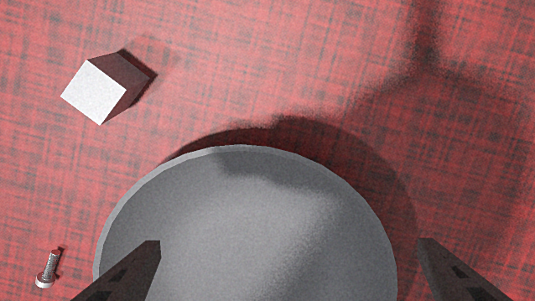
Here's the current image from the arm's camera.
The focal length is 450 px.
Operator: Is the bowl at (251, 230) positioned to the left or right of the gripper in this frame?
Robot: left
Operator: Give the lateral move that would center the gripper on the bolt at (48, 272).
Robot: 13 centimetres to the left
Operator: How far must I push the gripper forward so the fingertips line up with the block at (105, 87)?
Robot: 6 centimetres
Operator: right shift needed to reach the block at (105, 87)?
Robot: no
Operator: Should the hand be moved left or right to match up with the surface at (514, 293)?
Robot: right
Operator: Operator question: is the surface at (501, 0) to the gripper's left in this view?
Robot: no
